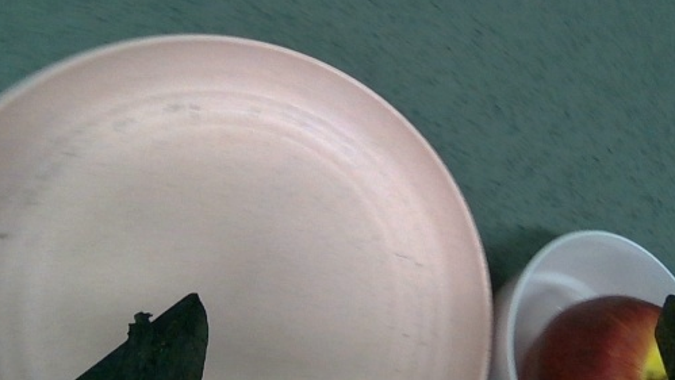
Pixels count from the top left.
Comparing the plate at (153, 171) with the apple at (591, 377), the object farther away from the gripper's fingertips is the plate.
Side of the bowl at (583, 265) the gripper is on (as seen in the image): left
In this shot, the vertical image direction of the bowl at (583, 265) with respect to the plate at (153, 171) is down.
